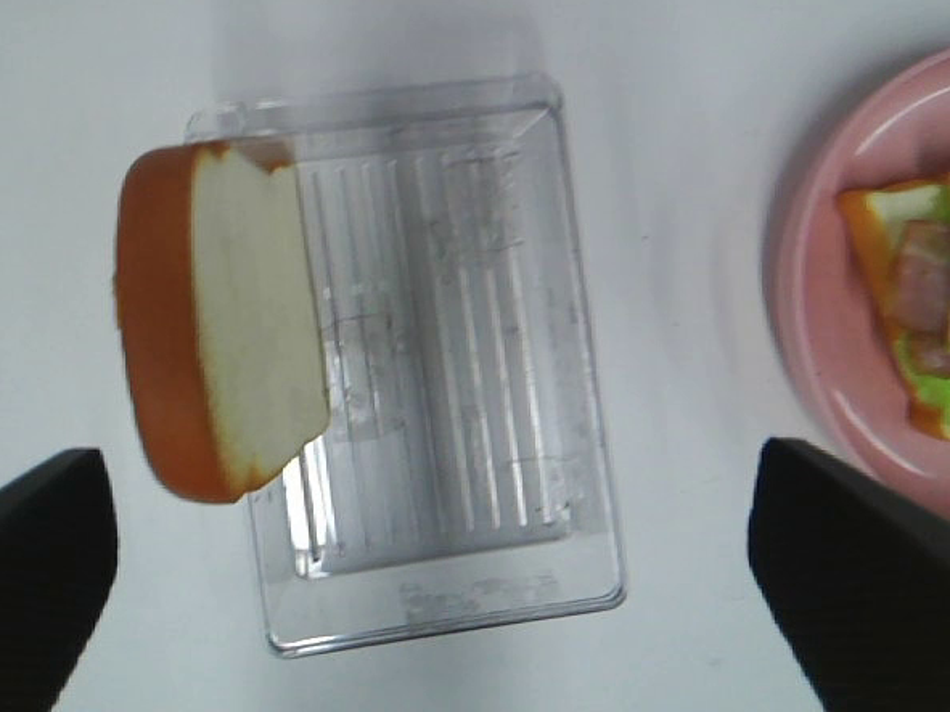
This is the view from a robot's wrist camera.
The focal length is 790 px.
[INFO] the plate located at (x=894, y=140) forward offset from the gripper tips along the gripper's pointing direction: 23.2 centimetres
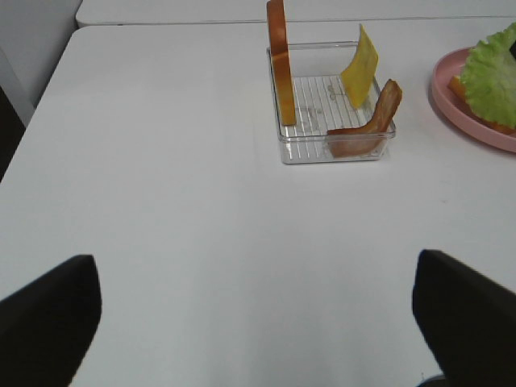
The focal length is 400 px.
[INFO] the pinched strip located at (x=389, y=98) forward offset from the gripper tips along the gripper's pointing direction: 35.9 centimetres
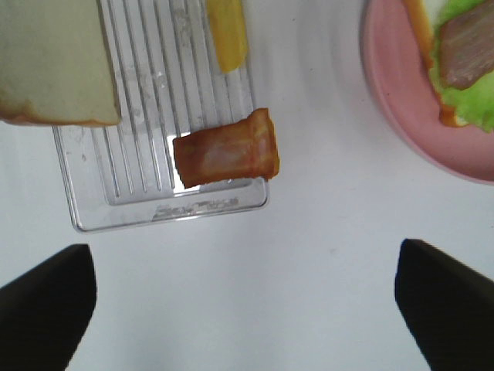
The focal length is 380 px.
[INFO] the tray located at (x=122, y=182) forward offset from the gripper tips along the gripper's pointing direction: 17.8 centimetres
